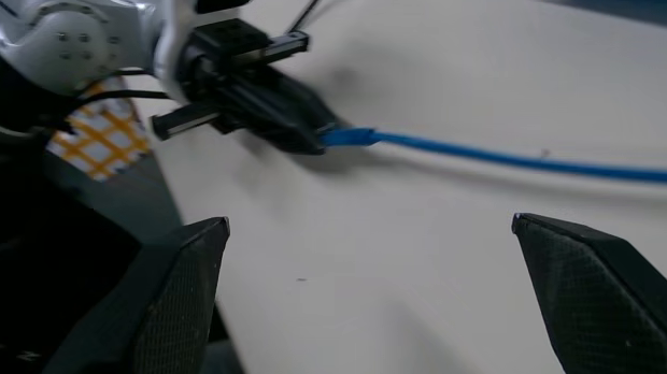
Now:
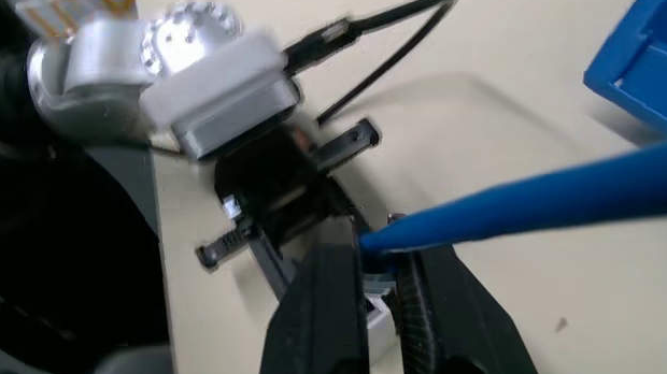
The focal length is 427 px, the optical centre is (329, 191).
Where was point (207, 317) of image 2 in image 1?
[259, 257]
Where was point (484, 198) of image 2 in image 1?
on the gripper
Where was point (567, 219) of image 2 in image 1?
on the gripper
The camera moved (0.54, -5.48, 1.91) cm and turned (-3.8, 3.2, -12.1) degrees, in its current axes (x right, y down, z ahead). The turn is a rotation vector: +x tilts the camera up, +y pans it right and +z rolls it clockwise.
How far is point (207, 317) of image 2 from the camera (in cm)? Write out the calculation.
Same point in image 1: (259, 257)
Lens distortion: small
With the camera's turn undone = (259, 257) rotated by (3.8, -3.2, 12.1) degrees = (226, 210)
Shift in y = 210 − 317 = -107 px
Pixels from centre = 210 − 191 = 19 px
Depth = (focal length × move down − pixels from centre × move ahead) ÷ shift = (427 × (-5.48) − 19 × 1.91) ÷ (-107) = (-2339.96 − 36.29) ÷ (-107) = -2376.25 ÷ (-107) = 22.2 cm
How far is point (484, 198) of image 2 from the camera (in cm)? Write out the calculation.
Same point in image 1: it moves with the camera, so can't triangulate
Depth ≈ 5.4 cm
